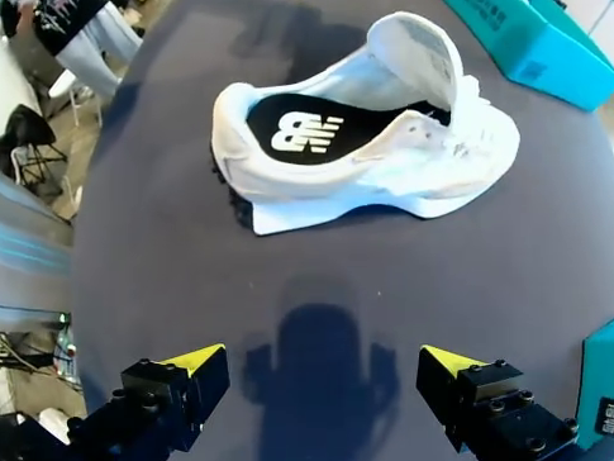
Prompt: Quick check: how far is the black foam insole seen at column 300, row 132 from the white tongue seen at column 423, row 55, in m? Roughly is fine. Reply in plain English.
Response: The distance of the black foam insole seen at column 300, row 132 from the white tongue seen at column 423, row 55 is about 0.10m.

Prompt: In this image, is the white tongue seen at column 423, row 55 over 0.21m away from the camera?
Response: no

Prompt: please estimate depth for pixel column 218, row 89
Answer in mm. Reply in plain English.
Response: The depth of pixel column 218, row 89 is 295mm.

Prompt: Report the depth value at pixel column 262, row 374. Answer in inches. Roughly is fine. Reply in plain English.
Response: The z-distance from the camera to pixel column 262, row 374 is 8in.

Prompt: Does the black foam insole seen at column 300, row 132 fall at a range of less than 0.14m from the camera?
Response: no

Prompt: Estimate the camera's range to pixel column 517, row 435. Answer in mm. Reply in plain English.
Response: Relative to the camera, pixel column 517, row 435 sits at a depth of 34mm.

